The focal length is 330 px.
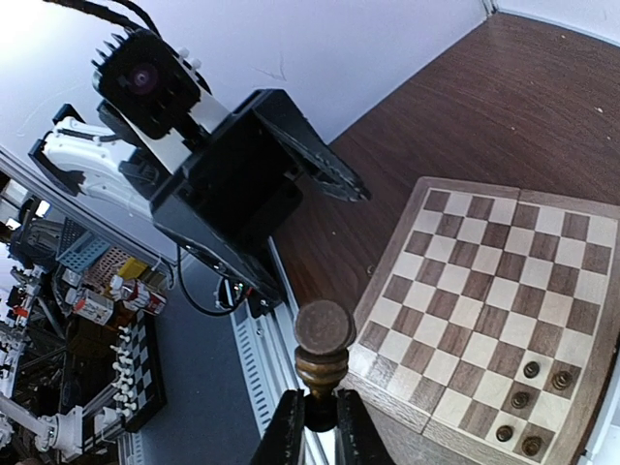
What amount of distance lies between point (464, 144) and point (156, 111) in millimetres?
428

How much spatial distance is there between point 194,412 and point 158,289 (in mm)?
369

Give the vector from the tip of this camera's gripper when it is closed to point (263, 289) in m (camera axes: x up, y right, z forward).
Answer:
(0.031, -0.023, 0.037)

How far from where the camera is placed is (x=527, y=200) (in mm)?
317

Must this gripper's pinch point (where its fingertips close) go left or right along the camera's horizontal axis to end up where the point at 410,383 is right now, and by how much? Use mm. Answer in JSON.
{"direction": "right", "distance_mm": 95}

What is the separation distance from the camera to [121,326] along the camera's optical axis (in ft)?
2.27

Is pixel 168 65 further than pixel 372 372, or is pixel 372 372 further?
pixel 372 372

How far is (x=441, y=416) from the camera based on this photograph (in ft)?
0.86

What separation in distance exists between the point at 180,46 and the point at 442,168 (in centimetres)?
48.8

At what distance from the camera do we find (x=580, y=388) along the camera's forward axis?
197 mm

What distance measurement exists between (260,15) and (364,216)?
40.6 centimetres

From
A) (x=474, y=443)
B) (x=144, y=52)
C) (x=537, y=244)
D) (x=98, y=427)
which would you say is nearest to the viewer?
(x=144, y=52)

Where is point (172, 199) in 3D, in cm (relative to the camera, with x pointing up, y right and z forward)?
(1.5, -7.2, 15.5)

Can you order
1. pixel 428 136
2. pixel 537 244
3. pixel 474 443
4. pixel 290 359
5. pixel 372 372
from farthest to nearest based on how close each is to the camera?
pixel 428 136 → pixel 290 359 → pixel 372 372 → pixel 537 244 → pixel 474 443

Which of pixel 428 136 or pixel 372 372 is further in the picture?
pixel 428 136

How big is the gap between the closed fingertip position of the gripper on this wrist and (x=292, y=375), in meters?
0.35

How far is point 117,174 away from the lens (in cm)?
29.7

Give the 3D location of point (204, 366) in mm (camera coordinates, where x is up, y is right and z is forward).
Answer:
(-238, -191, 516)

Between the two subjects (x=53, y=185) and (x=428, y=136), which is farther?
(x=53, y=185)

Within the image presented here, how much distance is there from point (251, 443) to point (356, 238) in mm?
333

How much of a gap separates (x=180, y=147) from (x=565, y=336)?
1.117 ft

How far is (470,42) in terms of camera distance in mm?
554

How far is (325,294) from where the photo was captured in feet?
1.50

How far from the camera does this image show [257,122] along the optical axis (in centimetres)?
16.9

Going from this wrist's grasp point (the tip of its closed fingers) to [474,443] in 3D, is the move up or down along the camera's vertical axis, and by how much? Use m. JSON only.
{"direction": "down", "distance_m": 0.139}

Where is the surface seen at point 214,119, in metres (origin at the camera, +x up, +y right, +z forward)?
(0.062, -0.057, 0.173)

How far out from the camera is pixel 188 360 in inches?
21.65
